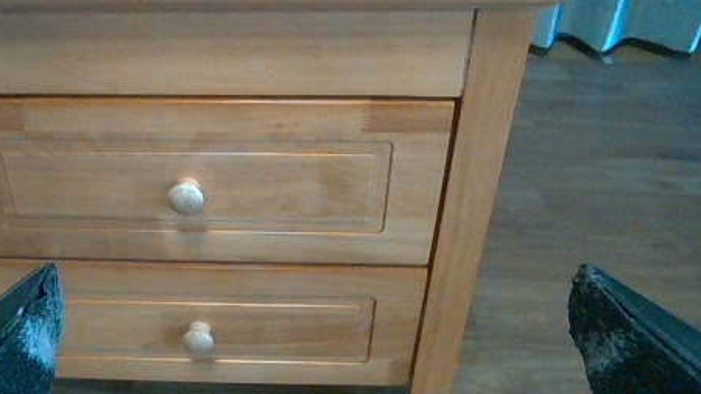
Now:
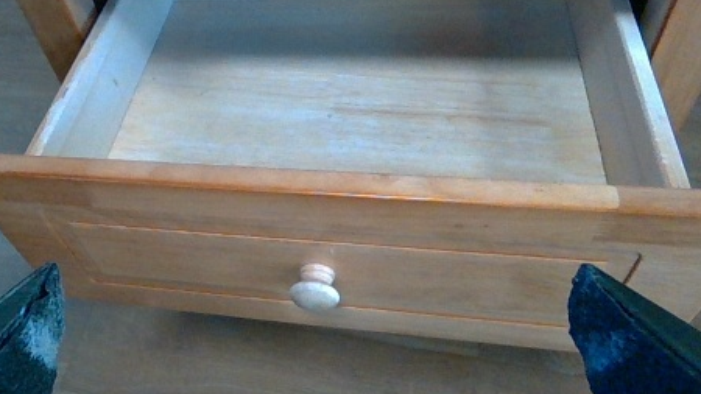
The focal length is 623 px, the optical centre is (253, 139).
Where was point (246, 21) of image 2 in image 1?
hidden
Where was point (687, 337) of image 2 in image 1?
on the gripper
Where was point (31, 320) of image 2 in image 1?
on the gripper
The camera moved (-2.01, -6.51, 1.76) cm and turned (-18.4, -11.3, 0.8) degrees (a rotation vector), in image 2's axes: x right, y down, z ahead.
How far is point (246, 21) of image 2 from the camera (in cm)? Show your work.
Same point in image 1: hidden, so can't triangulate
Depth by eye ≈ 52.3 cm
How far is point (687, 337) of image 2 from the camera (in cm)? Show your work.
Same point in image 1: it moves with the camera, so can't triangulate
Depth by eye ≈ 8.0 cm
